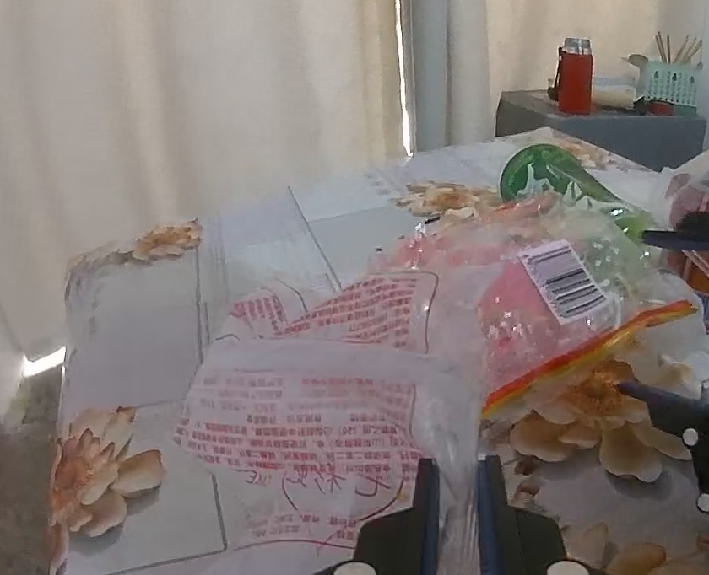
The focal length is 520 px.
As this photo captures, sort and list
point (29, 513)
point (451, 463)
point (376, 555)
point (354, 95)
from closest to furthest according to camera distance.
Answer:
point (376, 555) → point (451, 463) → point (29, 513) → point (354, 95)

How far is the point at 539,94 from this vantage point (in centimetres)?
121.5

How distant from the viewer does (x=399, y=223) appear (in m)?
0.403

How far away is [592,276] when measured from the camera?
21.3cm

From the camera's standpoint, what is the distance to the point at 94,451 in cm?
21.5

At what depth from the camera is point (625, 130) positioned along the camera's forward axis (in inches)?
41.97

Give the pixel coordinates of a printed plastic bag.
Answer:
(315,410)

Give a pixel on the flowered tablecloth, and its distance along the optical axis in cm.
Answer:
(129, 308), 32.6 cm

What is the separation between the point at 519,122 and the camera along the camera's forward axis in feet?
3.828

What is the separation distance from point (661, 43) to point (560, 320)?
137.8cm

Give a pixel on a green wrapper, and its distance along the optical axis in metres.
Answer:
(547, 178), 0.315 metres

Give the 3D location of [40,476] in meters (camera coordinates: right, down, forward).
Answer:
(-0.598, 0.317, 0.784)

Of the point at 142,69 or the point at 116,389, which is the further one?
the point at 142,69

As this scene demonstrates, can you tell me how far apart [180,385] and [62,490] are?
0.083 m

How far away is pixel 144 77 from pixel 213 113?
17.0 centimetres

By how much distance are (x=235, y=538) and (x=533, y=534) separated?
0.425ft

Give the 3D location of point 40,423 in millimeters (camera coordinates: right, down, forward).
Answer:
(-665, 250, 907)

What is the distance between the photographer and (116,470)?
8.04 inches

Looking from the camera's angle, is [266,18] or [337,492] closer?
[337,492]

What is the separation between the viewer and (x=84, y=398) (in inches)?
9.84
